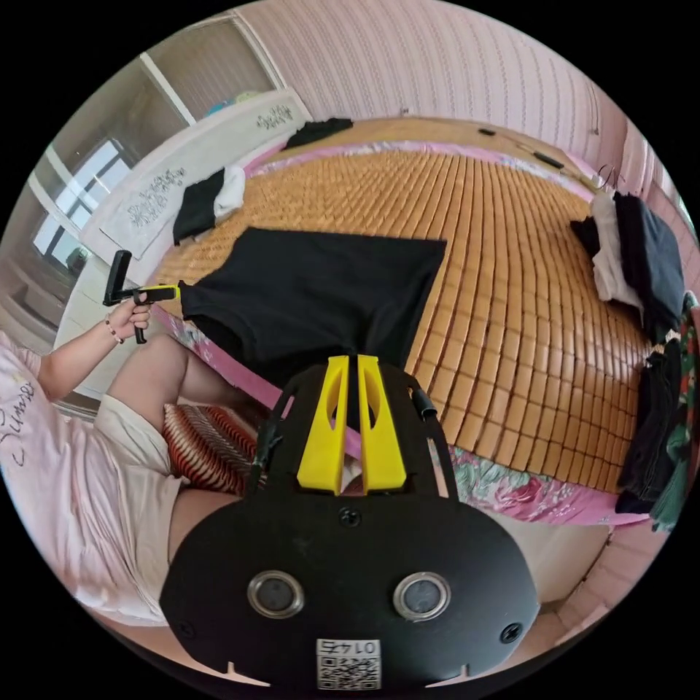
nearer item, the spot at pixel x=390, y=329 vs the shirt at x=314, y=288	spot at pixel x=390, y=329
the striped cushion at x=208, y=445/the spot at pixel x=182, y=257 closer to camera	striped cushion at x=208, y=445
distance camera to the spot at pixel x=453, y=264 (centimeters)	28.3
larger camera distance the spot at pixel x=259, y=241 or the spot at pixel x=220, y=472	spot at pixel x=259, y=241
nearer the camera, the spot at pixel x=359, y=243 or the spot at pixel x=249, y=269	spot at pixel x=359, y=243
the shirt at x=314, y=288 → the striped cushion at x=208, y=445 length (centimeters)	36.1
